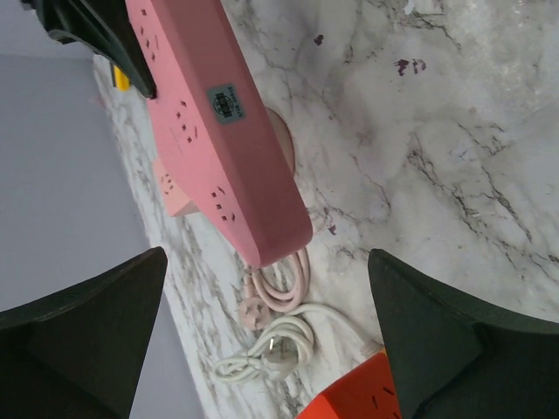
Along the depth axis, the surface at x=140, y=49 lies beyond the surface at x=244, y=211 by 2.7 cm.
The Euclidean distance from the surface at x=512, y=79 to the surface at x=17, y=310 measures 22.6 cm.
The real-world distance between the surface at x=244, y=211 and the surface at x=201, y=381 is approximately 58.0 cm.
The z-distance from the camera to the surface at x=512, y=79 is 17.5 cm.
